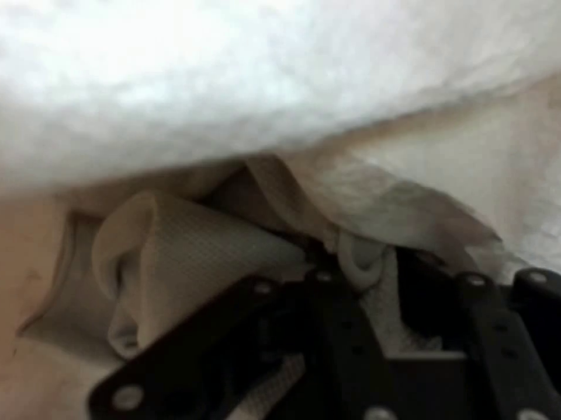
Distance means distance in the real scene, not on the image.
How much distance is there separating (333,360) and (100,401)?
4.5 cm

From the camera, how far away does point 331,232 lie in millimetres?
136

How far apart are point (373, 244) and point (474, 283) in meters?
0.03

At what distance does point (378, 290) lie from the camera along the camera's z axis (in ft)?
0.43

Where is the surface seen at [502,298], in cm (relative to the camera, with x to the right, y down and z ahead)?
(5.7, 2.3, 11.1)

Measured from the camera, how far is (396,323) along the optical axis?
129 mm

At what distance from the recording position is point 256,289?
0.388ft

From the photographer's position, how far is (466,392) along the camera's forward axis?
0.08 m

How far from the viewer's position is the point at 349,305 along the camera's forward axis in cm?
10.6

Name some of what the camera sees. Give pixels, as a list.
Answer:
- grey clothing (208, 251)

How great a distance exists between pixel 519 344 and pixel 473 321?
0.01 m

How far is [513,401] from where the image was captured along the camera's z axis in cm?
7.3

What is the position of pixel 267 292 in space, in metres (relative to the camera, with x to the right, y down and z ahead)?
(-0.004, 0.023, 0.117)

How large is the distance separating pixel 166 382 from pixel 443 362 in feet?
0.19

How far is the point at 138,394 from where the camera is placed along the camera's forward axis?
0.08 m
